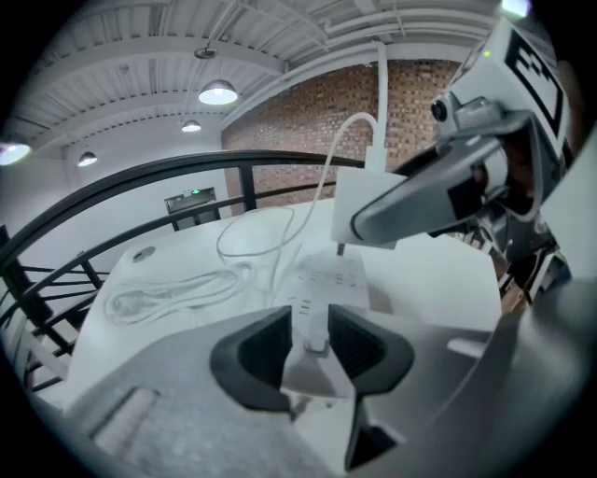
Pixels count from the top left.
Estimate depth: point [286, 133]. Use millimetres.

2164 mm

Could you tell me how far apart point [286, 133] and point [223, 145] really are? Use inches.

128.9 in

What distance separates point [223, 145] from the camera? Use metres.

3.928 m

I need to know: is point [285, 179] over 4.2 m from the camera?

nope

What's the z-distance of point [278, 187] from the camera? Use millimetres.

2797 mm

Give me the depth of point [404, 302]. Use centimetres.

13.8 cm

